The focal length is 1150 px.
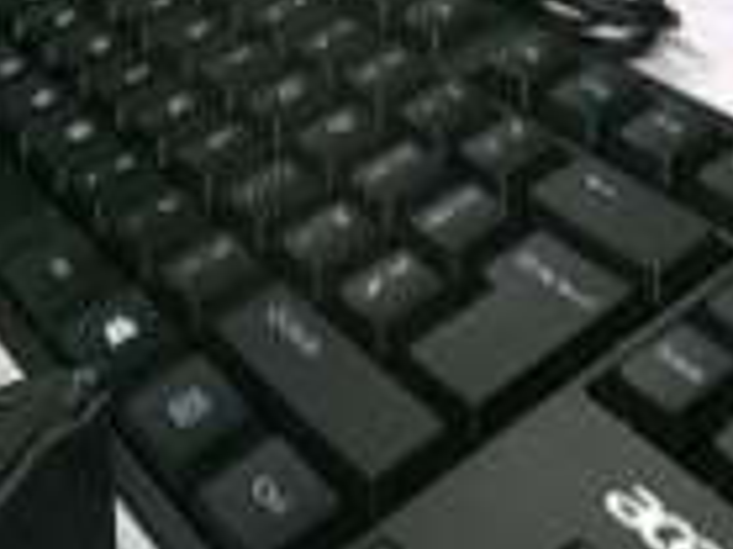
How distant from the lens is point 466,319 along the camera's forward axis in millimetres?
181

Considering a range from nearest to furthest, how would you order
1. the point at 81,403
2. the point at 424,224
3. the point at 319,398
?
the point at 81,403, the point at 319,398, the point at 424,224

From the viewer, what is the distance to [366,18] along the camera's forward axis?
264mm

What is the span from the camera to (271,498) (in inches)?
6.49

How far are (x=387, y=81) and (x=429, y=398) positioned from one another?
0.083m

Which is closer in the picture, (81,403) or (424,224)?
(81,403)

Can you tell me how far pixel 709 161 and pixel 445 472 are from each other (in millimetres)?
79

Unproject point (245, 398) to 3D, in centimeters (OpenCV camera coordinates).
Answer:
(-1.9, 2.0, 18.6)

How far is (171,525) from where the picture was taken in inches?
6.65

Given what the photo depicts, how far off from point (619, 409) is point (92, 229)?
0.111 m

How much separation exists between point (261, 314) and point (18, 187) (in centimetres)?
7.2

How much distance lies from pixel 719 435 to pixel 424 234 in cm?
6.4

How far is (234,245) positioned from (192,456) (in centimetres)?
4.7

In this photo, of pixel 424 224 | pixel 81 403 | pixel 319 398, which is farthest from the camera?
pixel 424 224

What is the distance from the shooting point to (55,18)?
0.284 meters

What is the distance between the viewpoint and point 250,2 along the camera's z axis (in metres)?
0.271

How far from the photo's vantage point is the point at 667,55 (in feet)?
0.874

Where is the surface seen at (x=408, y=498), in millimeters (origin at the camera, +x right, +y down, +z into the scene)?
(6, 33, 164)

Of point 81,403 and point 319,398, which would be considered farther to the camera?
point 319,398

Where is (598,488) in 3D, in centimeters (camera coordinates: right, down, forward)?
(3.3, 3.0, 15.8)

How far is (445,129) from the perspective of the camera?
0.722ft

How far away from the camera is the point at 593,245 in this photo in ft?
0.624
